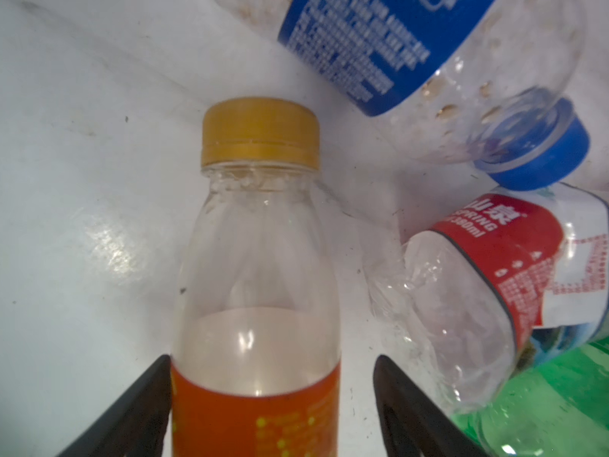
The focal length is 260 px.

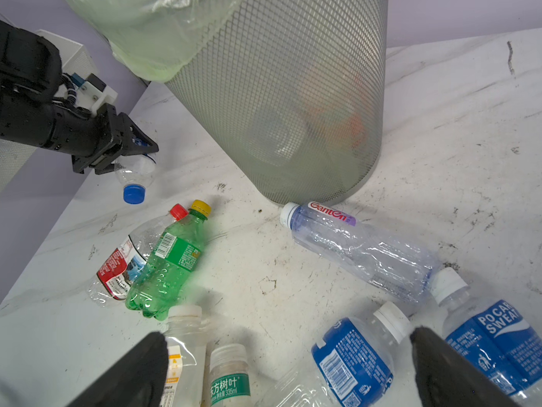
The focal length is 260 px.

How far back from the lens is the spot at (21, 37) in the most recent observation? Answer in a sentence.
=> The camera is 31.1 cm from the spot at (21, 37) in the most recent observation.
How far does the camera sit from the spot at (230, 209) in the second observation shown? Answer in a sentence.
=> That's 43.3 cm.
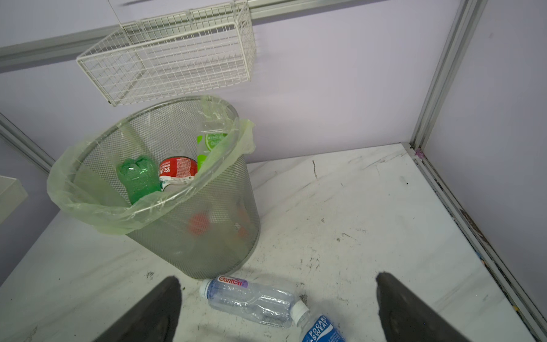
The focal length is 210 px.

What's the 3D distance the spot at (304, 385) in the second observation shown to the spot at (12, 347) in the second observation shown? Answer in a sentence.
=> My estimate is 54.0 cm.
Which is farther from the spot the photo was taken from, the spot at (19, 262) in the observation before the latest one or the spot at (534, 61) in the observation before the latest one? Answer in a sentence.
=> The spot at (19, 262) in the observation before the latest one, it's more distant.
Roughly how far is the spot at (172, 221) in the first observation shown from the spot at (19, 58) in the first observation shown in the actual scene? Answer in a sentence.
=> My estimate is 6.9 cm.
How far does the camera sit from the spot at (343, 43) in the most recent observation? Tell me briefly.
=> 46.3 cm, roughly.
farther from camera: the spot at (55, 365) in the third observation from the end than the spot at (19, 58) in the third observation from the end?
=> yes
